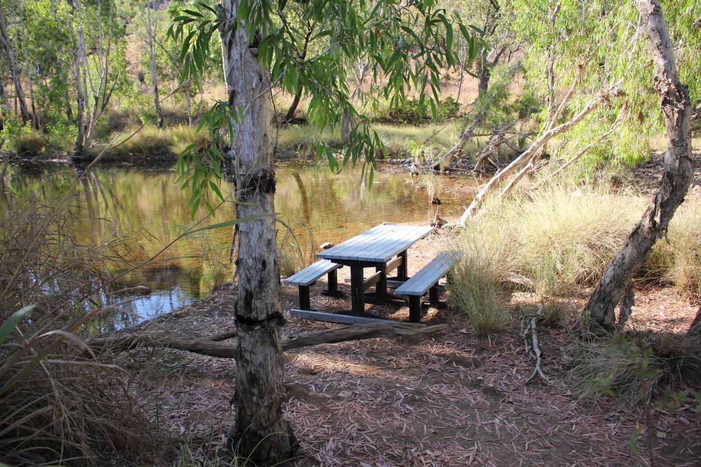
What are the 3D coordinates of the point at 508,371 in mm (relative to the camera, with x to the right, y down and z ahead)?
(1137, 994, 3887)

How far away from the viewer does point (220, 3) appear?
250cm

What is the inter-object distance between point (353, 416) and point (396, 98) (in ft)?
6.32

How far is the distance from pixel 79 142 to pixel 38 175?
16.3ft

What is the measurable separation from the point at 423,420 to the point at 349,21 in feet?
7.57

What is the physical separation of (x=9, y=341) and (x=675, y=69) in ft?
14.4

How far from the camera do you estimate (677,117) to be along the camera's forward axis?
12.7 ft

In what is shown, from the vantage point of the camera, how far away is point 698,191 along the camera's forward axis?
743 cm

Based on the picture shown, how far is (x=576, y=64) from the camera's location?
8117mm

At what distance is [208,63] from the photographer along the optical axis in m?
27.0

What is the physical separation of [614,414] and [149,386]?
9.28ft

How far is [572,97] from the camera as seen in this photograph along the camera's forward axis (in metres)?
8.73

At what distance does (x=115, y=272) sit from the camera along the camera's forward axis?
9.52 ft

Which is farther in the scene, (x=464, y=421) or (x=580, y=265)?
(x=580, y=265)

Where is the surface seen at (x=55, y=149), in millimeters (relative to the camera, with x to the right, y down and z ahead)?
(-12521, -3555, 22906)

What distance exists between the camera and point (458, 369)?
397cm

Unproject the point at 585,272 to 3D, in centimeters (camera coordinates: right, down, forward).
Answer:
(242, 41, 557)

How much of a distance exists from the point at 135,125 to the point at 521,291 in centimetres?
2379

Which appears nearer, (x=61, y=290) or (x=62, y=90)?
(x=61, y=290)

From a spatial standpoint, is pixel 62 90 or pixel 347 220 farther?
pixel 62 90

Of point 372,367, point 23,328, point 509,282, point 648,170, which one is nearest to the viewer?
point 23,328

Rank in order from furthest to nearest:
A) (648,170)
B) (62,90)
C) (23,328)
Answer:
(62,90)
(648,170)
(23,328)

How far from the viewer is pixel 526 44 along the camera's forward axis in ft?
64.2
